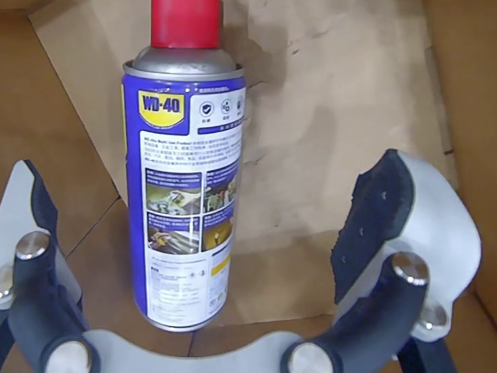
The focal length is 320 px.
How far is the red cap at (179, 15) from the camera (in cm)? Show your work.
True span ≈ 3.2 cm
Opposite edges: (152, 15), (219, 16)
Span in pixels = sqrt((219 - 152)^2 + (16 - 15)^2) = 67 px
Depth = focal length * true span / span in pixels = 320 * 3.2 / 67 = 15.3 cm
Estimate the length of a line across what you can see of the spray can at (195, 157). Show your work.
True span ≈ 5.9 cm
Opposite edges: (126, 157), (239, 157)
Span in pixels = 239 - 126 = 113 px
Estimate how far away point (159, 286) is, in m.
0.18
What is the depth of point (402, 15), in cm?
16.4
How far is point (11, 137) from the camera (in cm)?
17.1
